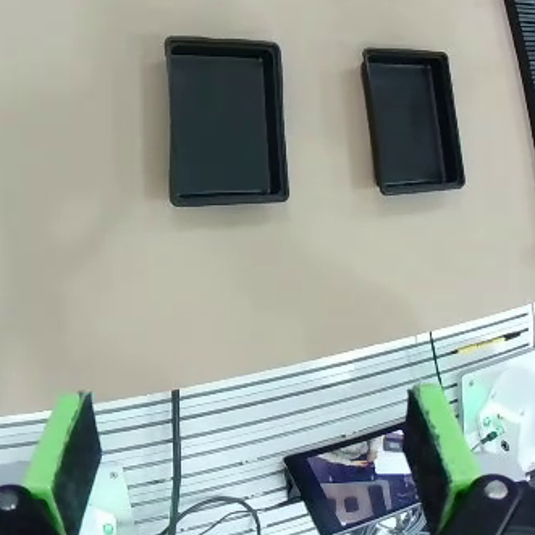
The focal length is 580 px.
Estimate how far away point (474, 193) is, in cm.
79.4
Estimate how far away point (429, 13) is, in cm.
77.6
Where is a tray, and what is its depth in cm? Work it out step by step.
Location: (223, 81)
Opposite edges: (172, 122), (282, 118)
Size in pixels = sqrt((282 - 172)**2 + (122 - 118)**2) = 110 px
Physical size ~ 12.7 cm
Distance from the camera = focal length * physical size / size in pixels = 580 * 12.7 / 110 = 67.0 cm
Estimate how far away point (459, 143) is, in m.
0.753
